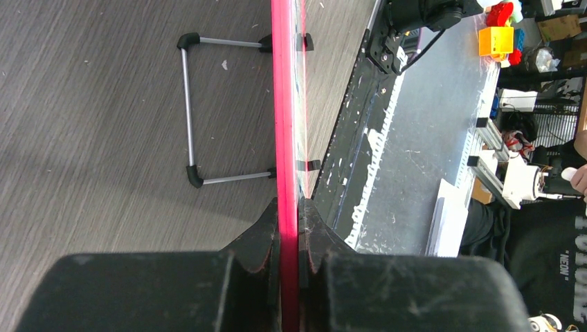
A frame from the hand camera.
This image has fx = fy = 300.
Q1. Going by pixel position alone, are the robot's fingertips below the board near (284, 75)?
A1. Yes.

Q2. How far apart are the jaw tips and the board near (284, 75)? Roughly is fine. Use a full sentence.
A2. Measured at the fingertips, my distance to the board near (284, 75) is 8 centimetres.

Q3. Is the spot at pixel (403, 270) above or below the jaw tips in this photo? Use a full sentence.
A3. In the photo, the spot at pixel (403, 270) is below the jaw tips.

